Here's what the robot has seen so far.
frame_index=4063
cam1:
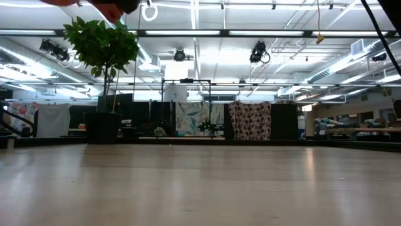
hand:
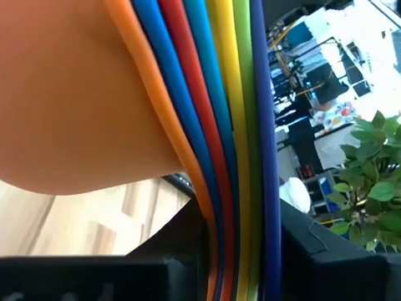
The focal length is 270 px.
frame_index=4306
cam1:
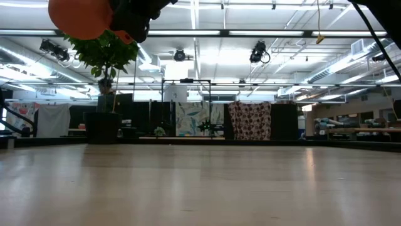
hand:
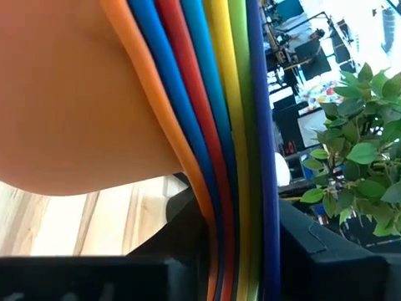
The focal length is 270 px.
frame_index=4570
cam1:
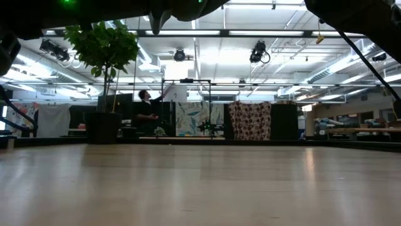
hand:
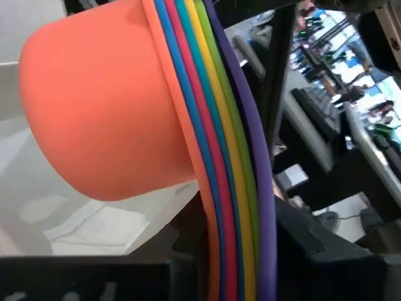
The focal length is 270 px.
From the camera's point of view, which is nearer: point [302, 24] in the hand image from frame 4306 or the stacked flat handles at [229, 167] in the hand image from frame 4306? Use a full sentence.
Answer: Of point [302, 24] in the hand image from frame 4306 and the stacked flat handles at [229, 167] in the hand image from frame 4306, the one in front from the camera's view is the stacked flat handles at [229, 167] in the hand image from frame 4306.
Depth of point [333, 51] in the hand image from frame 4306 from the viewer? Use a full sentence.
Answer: From where the picture was taken, point [333, 51] in the hand image from frame 4306 is about 370.9cm away.
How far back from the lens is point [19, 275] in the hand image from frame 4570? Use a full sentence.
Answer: Judging by eye, point [19, 275] in the hand image from frame 4570 is 3.6cm from the camera.
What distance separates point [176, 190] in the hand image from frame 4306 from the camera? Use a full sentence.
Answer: The picture puts point [176, 190] in the hand image from frame 4306 at a depth of 52.0cm.
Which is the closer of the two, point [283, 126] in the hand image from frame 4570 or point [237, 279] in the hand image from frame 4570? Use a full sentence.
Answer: Measured from the camera, the closer of point [283, 126] in the hand image from frame 4570 and point [237, 279] in the hand image from frame 4570 is point [237, 279] in the hand image from frame 4570.
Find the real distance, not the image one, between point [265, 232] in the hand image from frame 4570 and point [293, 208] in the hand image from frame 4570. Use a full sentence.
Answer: The 3D distance between point [265, 232] in the hand image from frame 4570 and point [293, 208] in the hand image from frame 4570 comes to 2.3cm.
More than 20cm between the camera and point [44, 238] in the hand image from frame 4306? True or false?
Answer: true
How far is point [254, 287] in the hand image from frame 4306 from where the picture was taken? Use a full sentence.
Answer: The picture puts point [254, 287] in the hand image from frame 4306 at a depth of 7.7cm.
